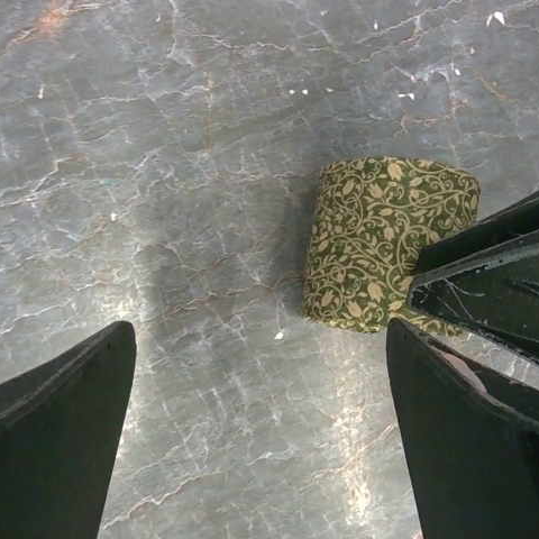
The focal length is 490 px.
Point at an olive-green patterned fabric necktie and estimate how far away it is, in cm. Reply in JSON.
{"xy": [394, 202], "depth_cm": 19.9}
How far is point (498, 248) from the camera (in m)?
0.155
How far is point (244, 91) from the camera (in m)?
0.258
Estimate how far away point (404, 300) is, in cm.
19.5
